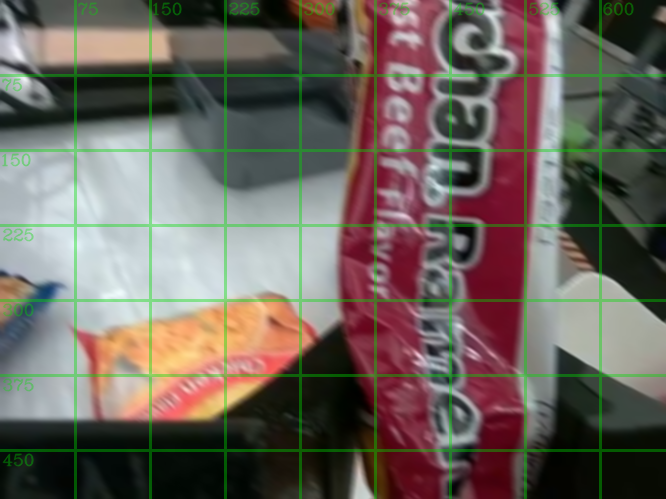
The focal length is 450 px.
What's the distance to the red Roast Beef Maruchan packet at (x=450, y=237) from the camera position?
Approximately 6.4 cm.
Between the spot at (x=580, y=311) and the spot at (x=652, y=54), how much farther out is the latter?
Approximately 166.7 cm.
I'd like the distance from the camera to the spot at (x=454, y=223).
Approximately 6.4 cm.
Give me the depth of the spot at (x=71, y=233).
Approximately 33.3 cm.
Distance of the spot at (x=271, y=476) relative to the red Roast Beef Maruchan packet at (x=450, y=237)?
Approximately 4.0 cm.
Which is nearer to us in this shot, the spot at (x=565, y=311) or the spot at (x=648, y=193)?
The spot at (x=565, y=311).
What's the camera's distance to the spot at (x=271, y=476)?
Approximately 3.8 cm.
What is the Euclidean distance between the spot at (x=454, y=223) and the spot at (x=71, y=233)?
Approximately 33.7 cm.
